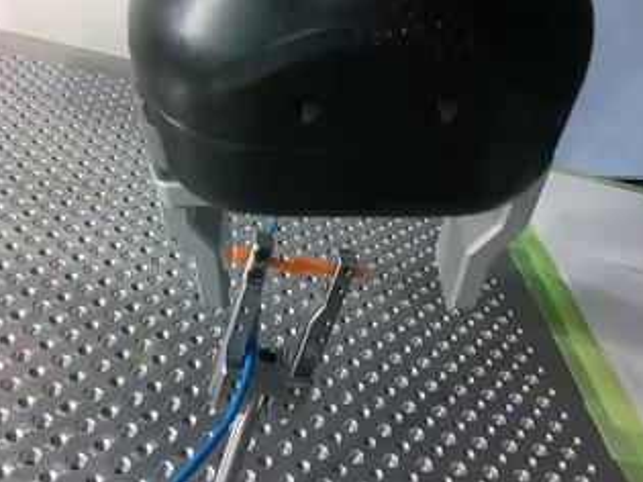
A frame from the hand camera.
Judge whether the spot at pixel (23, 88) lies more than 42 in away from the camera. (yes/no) no
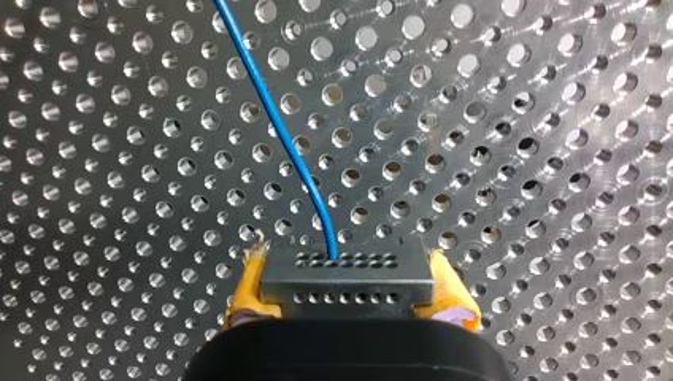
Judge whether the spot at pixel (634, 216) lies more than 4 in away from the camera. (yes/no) yes
